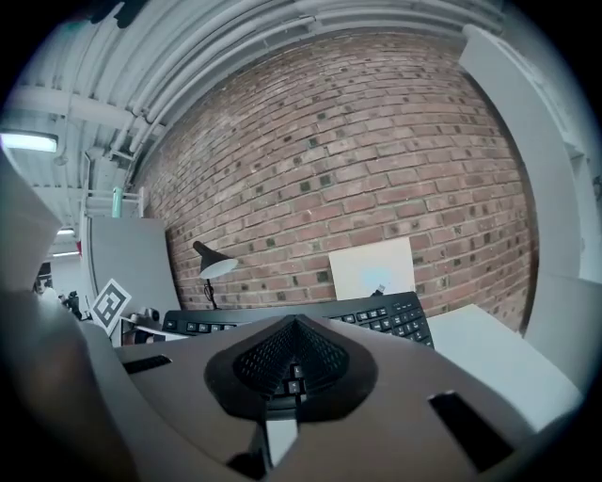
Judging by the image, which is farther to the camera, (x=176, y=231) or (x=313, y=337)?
(x=176, y=231)

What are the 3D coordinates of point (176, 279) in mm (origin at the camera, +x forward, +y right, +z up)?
(857, -911, -264)

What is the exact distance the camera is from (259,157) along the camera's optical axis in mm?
583

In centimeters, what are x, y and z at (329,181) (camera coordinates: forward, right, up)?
(50.1, 11.5, 23.3)

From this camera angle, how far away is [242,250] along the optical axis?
0.636m

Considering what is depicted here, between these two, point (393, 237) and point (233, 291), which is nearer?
point (393, 237)

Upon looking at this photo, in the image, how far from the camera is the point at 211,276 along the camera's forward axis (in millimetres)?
480

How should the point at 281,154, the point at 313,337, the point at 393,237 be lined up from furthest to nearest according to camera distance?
the point at 281,154, the point at 393,237, the point at 313,337

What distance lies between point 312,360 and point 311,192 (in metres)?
0.524

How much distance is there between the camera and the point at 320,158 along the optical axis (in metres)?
0.505

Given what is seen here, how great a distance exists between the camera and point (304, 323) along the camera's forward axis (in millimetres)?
93

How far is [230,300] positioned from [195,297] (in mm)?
350

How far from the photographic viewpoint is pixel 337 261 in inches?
16.60

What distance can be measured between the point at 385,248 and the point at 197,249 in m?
0.720

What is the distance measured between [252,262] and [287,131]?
1.994 ft

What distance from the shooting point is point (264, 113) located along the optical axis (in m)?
0.562

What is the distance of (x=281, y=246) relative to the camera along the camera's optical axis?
0.575 m
